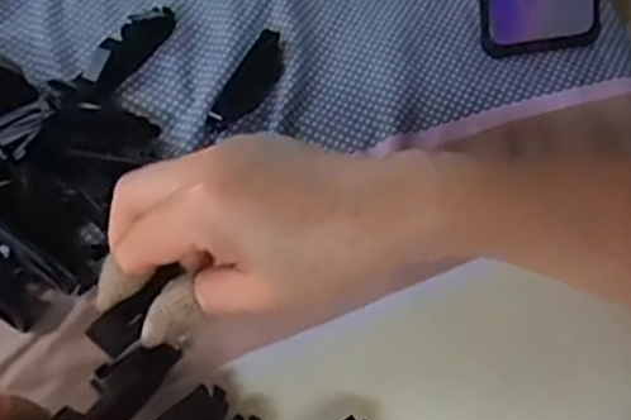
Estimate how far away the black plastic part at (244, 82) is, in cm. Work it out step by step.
Endpoints: (280, 35), (209, 136)
Actual size ≈ 6.9 cm
Size in the image = √((280 - 209)² + (136 - 35)²) = 123 px
Focal length ≈ 750 px
Distance = focal length × actual size / size in the image = 750 × 6.9 / 123 = 42.1 cm
